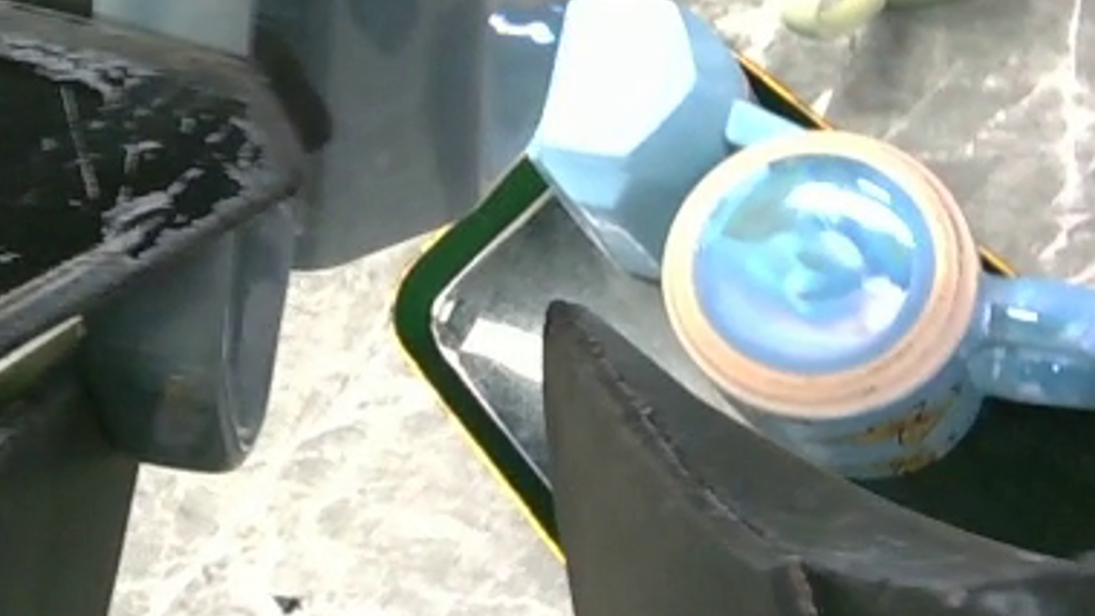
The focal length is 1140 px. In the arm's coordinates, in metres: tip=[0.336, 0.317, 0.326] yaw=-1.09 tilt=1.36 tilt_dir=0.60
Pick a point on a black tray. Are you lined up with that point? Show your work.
Black tray: pixel (1047, 484)
Where the gripper would land if it went straight down: (339, 331)
Gap right in the picture ≈ 0.083 m
Gap up in the picture ≈ 0.027 m (measured parallel to the ground, though from here the point appears below the landing spot)
Picture right, in the arm's axes = (cos(yaw), sin(yaw)) = (cos(-1.09), sin(-1.09)) = (0.462, -0.887)
Picture up, in the arm's axes = (-sin(yaw), cos(yaw)) = (0.887, 0.462)
Move = gap right * picture right + gap up * picture up = 0.083 * (0.462, -0.887) + 0.027 * (0.887, 0.462) = (0.062, -0.061) m
Goal = tip + move = (0.336, 0.317) + (0.062, -0.061) = (0.398, 0.256) m
Length of the move = sqrt(0.062^2 + (-0.061)^2) = 0.087 m
Lined up (within 0.02 m)? 0.087 >= 0.02, so no
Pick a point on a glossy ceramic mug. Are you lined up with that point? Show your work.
Glossy ceramic mug: pixel (836, 305)
Where the gripper would land if it went straight down: (339, 331)
Gap right in the picture ≈ 0.040 m
Gap up in the picture ≈ 0.058 m
Picture right, in the arm's axes = (cos(yaw), sin(yaw)) = (cos(-1.09), sin(-1.09)) = (0.462, -0.887)
Picture up, in the arm's axes = (-sin(yaw), cos(yaw)) = (0.887, 0.462)
Move = gap right * picture right + gap up * picture up = 0.040 * (0.462, -0.887) + 0.058 * (0.887, 0.462) = (0.070, -0.009) m
Goal = tip + move = (0.336, 0.317) + (0.070, -0.009) = (0.406, 0.308) m
Length of the move = sqrt(0.070^2 + (-0.009)^2) = 0.071 m
Lined up (within 0.02 m)? 0.071 >= 0.02, so no
